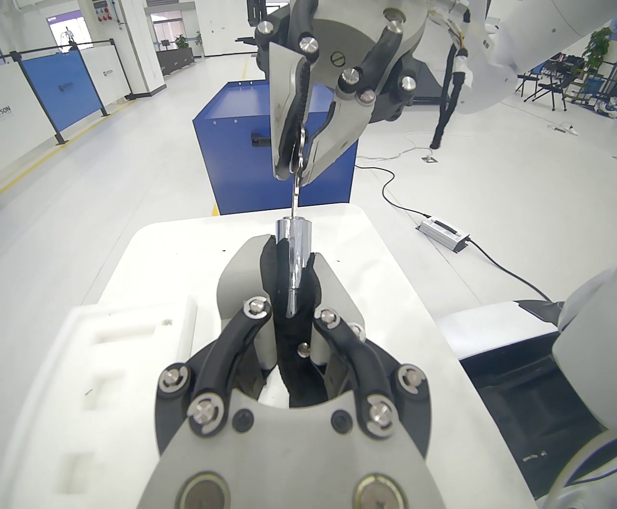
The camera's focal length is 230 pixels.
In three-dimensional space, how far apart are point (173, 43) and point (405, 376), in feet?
26.6
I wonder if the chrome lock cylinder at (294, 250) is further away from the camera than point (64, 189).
no
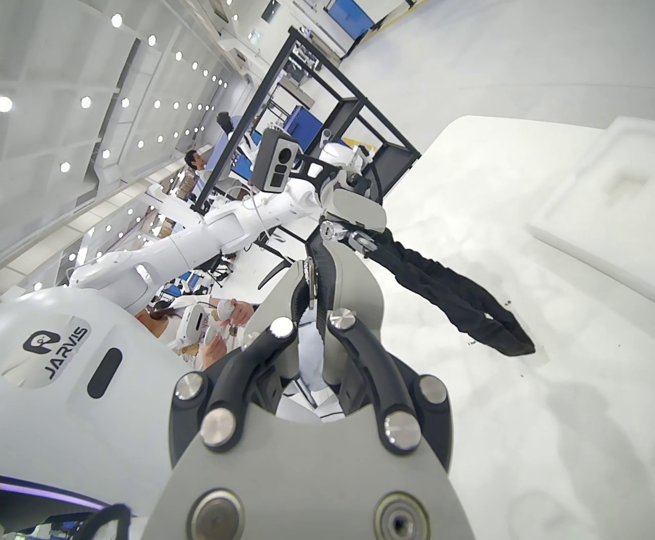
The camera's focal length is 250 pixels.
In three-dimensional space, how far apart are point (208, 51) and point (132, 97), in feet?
6.7
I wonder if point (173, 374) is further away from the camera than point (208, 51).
no
